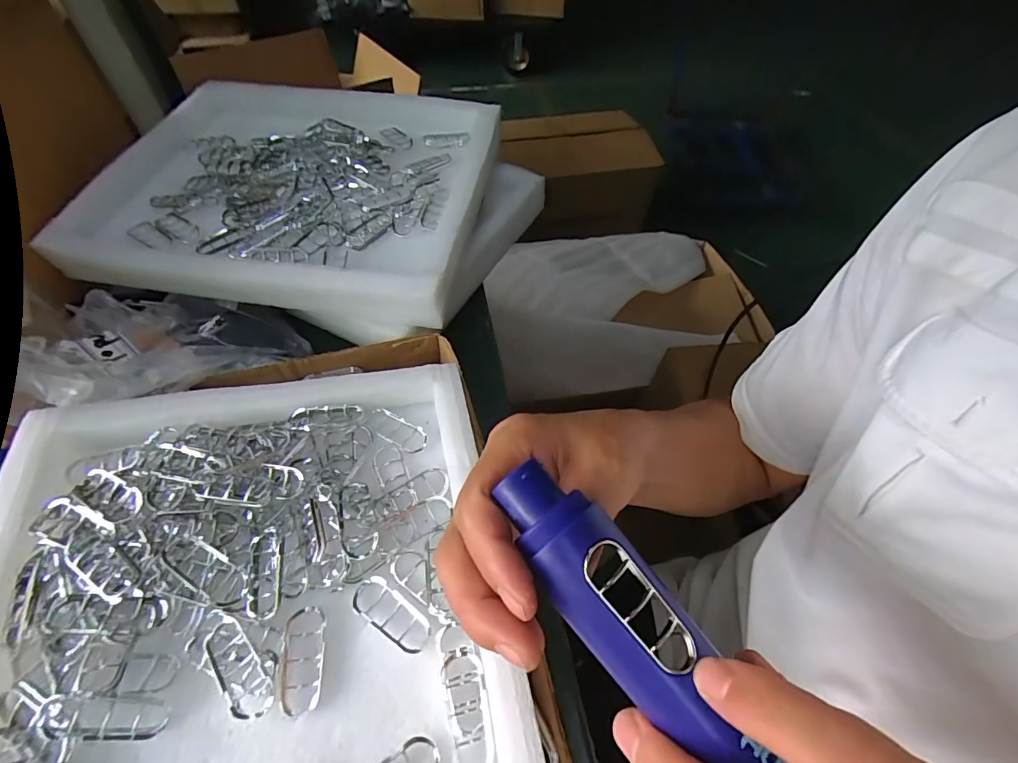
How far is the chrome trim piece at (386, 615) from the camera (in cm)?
26.5
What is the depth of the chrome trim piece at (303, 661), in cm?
25.0
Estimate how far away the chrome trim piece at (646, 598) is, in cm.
16.3
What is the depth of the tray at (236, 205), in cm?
46.3
